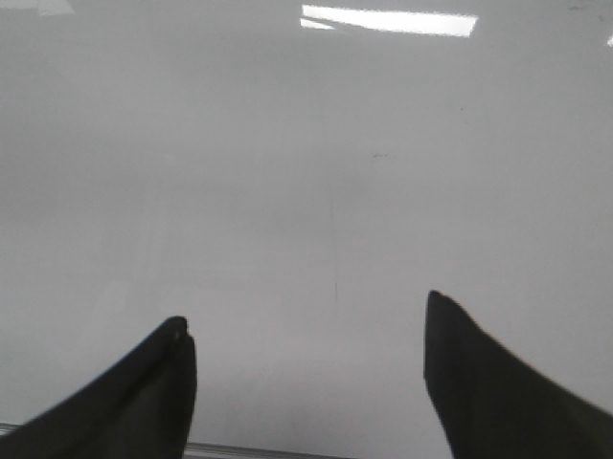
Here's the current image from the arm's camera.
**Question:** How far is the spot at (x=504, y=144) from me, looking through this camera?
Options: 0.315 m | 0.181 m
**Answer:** 0.315 m

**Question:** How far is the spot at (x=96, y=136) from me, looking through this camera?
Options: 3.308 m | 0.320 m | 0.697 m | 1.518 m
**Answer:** 0.320 m

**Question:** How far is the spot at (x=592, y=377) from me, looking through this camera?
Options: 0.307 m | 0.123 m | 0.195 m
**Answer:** 0.307 m

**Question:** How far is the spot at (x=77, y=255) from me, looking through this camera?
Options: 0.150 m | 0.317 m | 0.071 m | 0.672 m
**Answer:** 0.317 m

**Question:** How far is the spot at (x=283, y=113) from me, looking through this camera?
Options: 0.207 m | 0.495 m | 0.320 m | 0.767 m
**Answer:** 0.320 m

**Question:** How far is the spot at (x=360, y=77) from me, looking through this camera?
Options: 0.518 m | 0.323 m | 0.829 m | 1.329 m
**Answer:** 0.323 m

